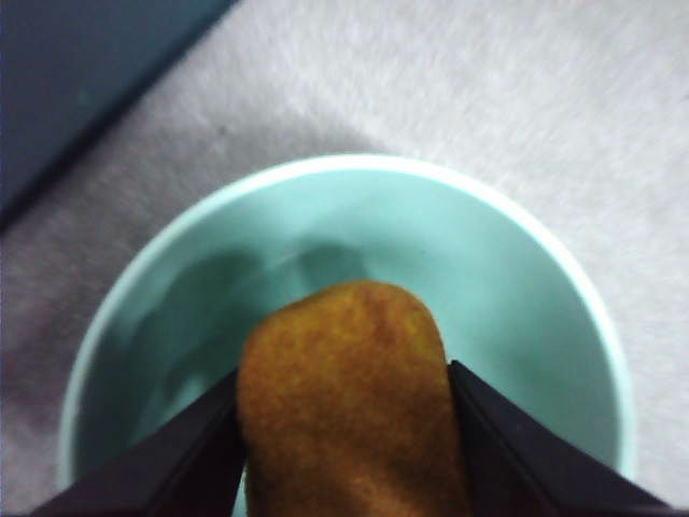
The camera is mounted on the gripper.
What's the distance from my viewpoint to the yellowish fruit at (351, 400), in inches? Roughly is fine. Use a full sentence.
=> Relative to the camera, the yellowish fruit at (351, 400) sits at a depth of 4 in.
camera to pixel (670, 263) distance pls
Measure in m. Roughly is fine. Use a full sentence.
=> From the viewpoint of this photo, pixel (670, 263) is 0.19 m away.
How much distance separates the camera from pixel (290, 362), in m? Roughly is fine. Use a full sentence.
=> The distance between the lens and pixel (290, 362) is 0.09 m.
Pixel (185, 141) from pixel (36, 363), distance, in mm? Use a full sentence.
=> Measured point to point, pixel (185, 141) and pixel (36, 363) are 81 mm apart.
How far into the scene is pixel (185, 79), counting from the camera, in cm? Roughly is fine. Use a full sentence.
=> Pixel (185, 79) has a depth from the camera of 16 cm.
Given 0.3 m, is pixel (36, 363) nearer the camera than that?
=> Yes.
